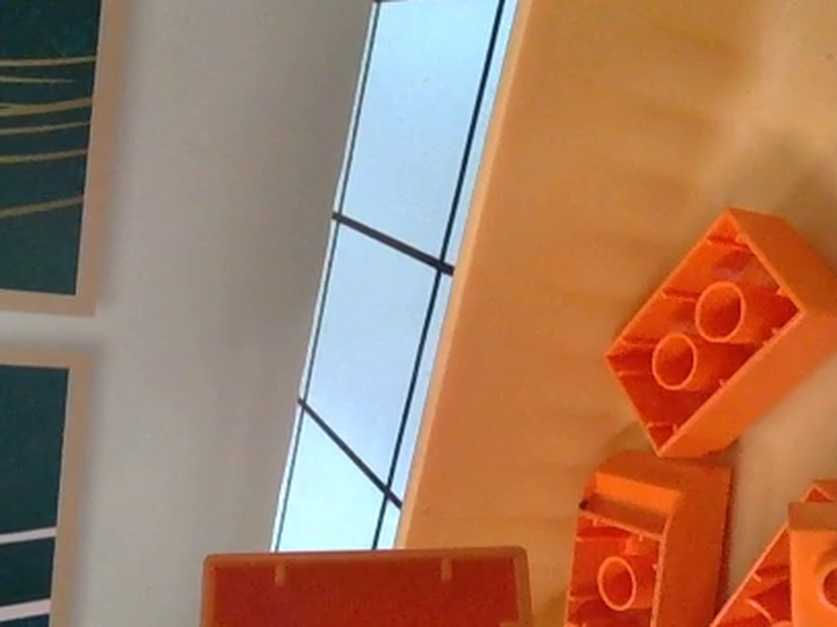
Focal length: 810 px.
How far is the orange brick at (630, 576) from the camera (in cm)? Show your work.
Real size ≈ 3.5 cm
Edge pixels: (573, 569), (718, 587)
Size in the image = √((718 − 573)² + (587 − 569)²) = 146 px
Distance from the camera = focal length × real size ÷ size in the image = 810 × 3.5 ÷ 146 = 19.4 cm
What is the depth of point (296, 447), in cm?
44.4
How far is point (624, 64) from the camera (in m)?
0.180
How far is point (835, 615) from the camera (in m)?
0.135
